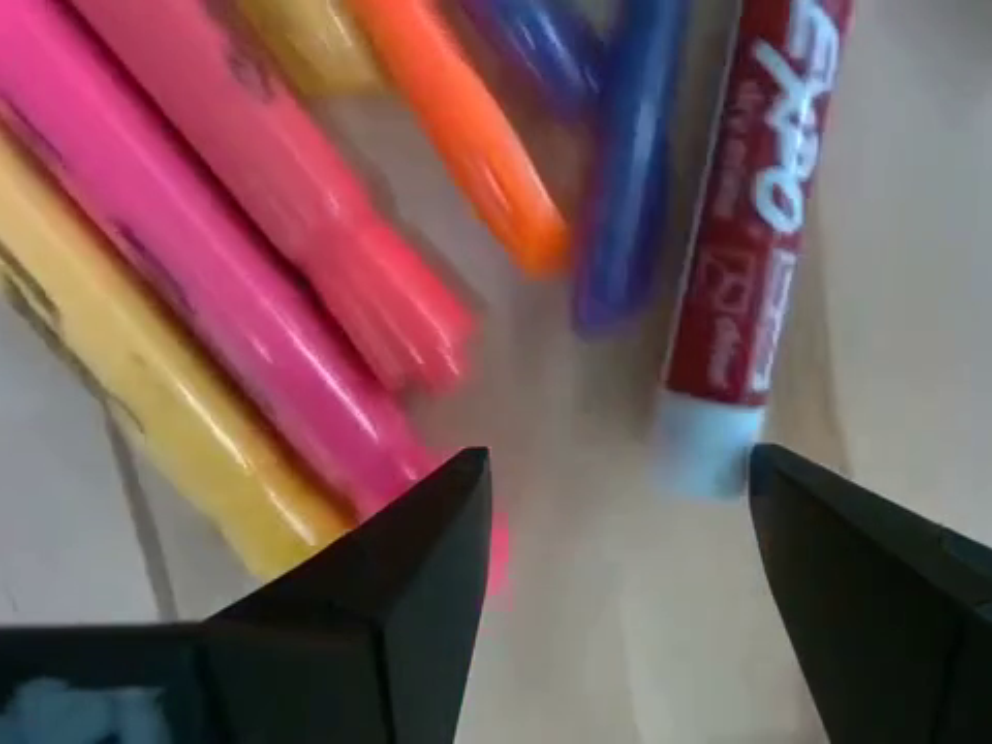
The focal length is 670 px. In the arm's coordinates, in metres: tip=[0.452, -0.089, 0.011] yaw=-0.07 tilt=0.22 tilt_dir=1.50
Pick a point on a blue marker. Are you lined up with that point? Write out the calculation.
Blue marker: pixel (625, 176)
Where the gripper would land: (626, 458)
Offset right in the picture: about -0.001 m
Offset up in the picture: about 0.049 m
Picture right, in the arm's axes = (cos(yaw), sin(yaw)) = (cos(-0.07), sin(-0.07)) = (0.998, -0.070)
Picture up, in the arm's axes = (-sin(yaw), cos(yaw)) = (0.070, 0.998)
Move = offset right * picture right + offset up * picture up = -0.001 * (0.998, -0.070) + 0.049 * (0.070, 0.998) = (0.002, 0.049) m
Goal = tip + move = (0.452, -0.089) + (0.002, 0.049) = (0.454, -0.040) m
Distance to move = sqrt(0.002^2 + 0.049^2) = 0.049 m
Lined up (within 0.02 m)? 0.049 >= 0.02, so no
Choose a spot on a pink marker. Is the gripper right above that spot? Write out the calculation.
Pink marker: pixel (244, 197)
Where the gripper would land: (626, 458)
Offset right in the picture: about -0.058 m
Offset up in the picture: about 0.044 m
Picture right, in the arm's axes = (cos(yaw), sin(yaw)) = (cos(-0.07), sin(-0.07)) = (0.998, -0.070)
Picture up, in the arm's axes = (-sin(yaw), cos(yaw)) = (0.070, 0.998)
Move = offset right * picture right + offset up * picture up = -0.058 * (0.998, -0.070) + 0.044 * (0.070, 0.998) = (-0.055, 0.048) m
Goal = tip + move = (0.452, -0.089) + (-0.055, 0.048) = (0.397, -0.041) m
Distance to move = sqrt((-0.055)^2 + 0.048^2) = 0.073 m
Lined up (within 0.02 m)? 0.073 >= 0.02, so no
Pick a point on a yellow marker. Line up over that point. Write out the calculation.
Yellow marker: pixel (110, 339)
Where the gripper would land: (626, 458)
Offset right in the picture: about -0.080 m
Offset up in the picture: about 0.023 m
Picture right, in the arm's axes = (cos(yaw), sin(yaw)) = (cos(-0.07), sin(-0.07)) = (0.998, -0.070)
Picture up, in the arm's axes = (-sin(yaw), cos(yaw)) = (0.070, 0.998)
Move = offset right * picture right + offset up * picture up = -0.080 * (0.998, -0.070) + 0.023 * (0.070, 0.998) = (-0.078, 0.029) m
Goal = tip + move = (0.452, -0.089) + (-0.078, 0.029) = (0.374, -0.060) m
Distance to move = sqrt((-0.078)^2 + 0.029^2) = 0.083 m
Lined up before moving (within 0.02 m)? 0.083 >= 0.02, so no
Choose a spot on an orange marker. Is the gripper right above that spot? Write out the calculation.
Orange marker: pixel (463, 125)
Where the gripper would land: (626, 458)
Offset right in the picture: about -0.027 m
Offset up in the picture: about 0.056 m
Picture right, in the arm's axes = (cos(yaw), sin(yaw)) = (cos(-0.07), sin(-0.07)) = (0.998, -0.070)
Picture up, in the arm's axes = (-sin(yaw), cos(yaw)) = (0.070, 0.998)
Move = offset right * picture right + offset up * picture up = -0.027 * (0.998, -0.070) + 0.056 * (0.070, 0.998) = (-0.023, 0.058) m
Goal = tip + move = (0.452, -0.089) + (-0.023, 0.058) = (0.429, -0.031) m
Distance to move = sqrt((-0.023)^2 + 0.058^2) = 0.062 m
Lined up (within 0.02 m)? 0.062 >= 0.02, so no
